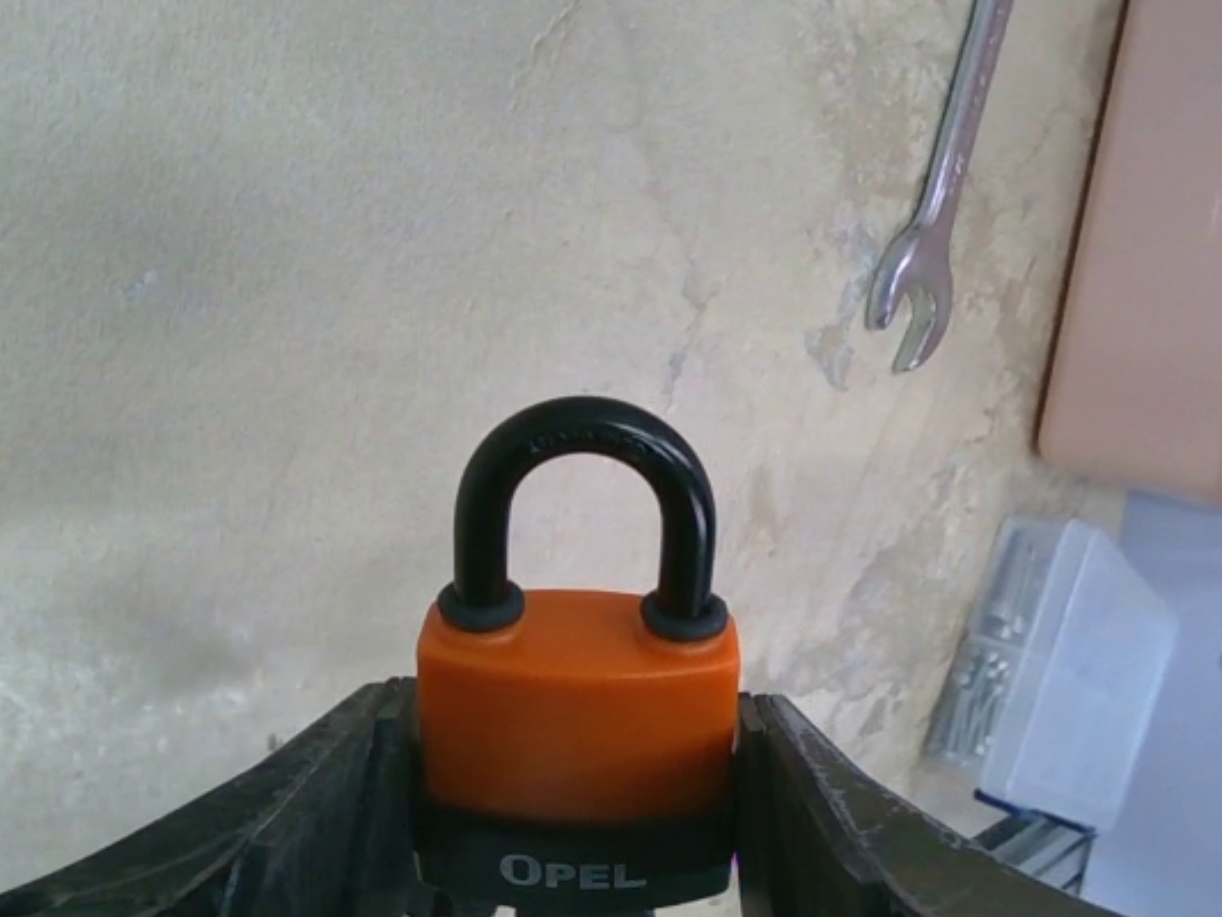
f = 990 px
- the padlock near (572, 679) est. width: 0.040 m
